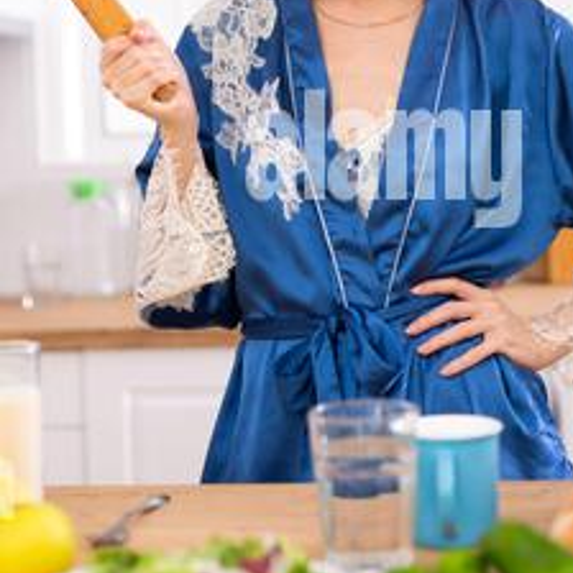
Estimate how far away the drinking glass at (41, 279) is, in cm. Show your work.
Edges: (34, 242), (32, 308)
True span ≈ 14.8 cm
Span in the image = √((34 − 32)² + (308 − 242)²) = 66 px
Focal length ≈ 1480 px
Distance from the camera = focal length × true span ÷ span in the image = 1480 × 14.8 ÷ 66 = 331.9 cm
